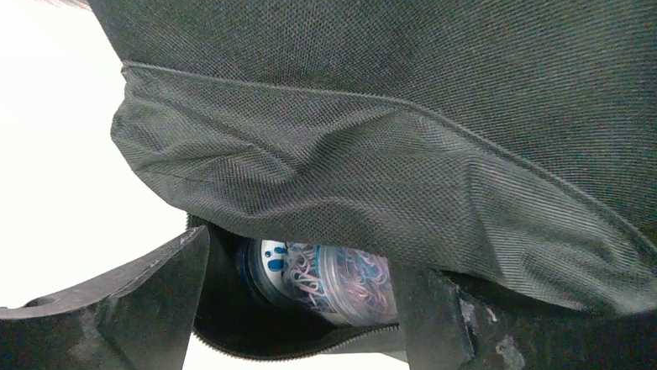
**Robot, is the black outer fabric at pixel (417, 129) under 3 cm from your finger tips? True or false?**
false

